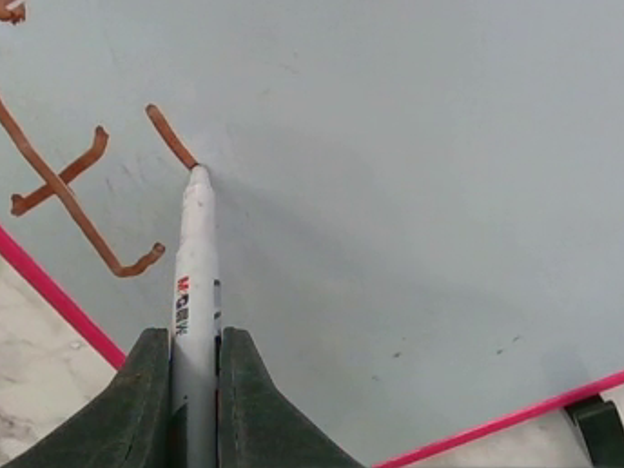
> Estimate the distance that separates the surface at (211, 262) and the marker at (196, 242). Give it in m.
0.006 m
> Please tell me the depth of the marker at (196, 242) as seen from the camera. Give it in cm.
15.4 cm
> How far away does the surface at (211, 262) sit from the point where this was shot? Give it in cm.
15.1 cm
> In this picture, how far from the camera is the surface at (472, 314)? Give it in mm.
223 mm
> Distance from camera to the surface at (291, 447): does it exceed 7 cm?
Yes
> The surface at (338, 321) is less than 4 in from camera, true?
No
